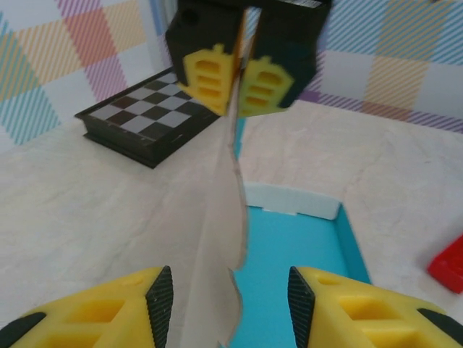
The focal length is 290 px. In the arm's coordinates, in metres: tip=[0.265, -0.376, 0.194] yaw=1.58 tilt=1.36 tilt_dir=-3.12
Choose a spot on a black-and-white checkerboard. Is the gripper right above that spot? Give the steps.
Black-and-white checkerboard: at (156, 108)
Going straight down, the gripper lands: below the picture
Gap right in the picture ~ -0.126 m
Gap up in the picture ~ 0.399 m
Picture right, in the arm's axes = (cos(yaw), sin(yaw)) = (cos(1.58), sin(1.58)) = (-0.009, 1.000)
Picture up, in the arm's axes = (-sin(yaw), cos(yaw)) = (-1.000, -0.009)
Move = gap right * picture right + gap up * picture up = -0.126 * (-0.009, 1.000) + 0.399 * (-1.000, -0.009) = (-0.398, -0.130) m
Target = tip + move = (0.265, -0.376) + (-0.398, -0.130) = (-0.133, -0.506) m
Distance to move = sqrt((-0.398)**2 + (-0.130)**2) = 0.419 m
Lined up (within 0.02 m)? 0.419 >= 0.02, so no
